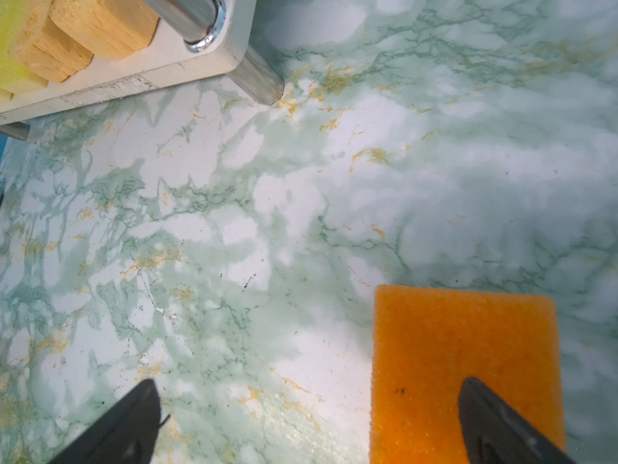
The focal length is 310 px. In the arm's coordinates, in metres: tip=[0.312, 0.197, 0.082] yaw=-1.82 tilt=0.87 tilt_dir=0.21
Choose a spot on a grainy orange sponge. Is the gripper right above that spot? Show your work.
Grainy orange sponge: pixel (446, 334)
Where the gripper would land: (371, 362)
Error right in the picture: about 0.038 m
Error up in the picture: about 0.014 m
Picture right, in the arm's axes = (cos(yaw), sin(yaw)) = (cos(-1.82), sin(-1.82)) = (-0.247, -0.969)
Picture up, in the arm's axes = (-sin(yaw), cos(yaw)) = (0.969, -0.247)
Move = error right * picture right + error up * picture up = 0.038 * (-0.247, -0.969) + 0.014 * (0.969, -0.247) = (0.004, -0.040) m
New position = tip + move = (0.312, 0.197) + (0.004, -0.040) = (0.316, 0.157) m
Distance to move = sqrt(0.004^2 + (-0.040)^2) = 0.040 m
Lined up (within 0.02 m)? 0.040 >= 0.02, so no
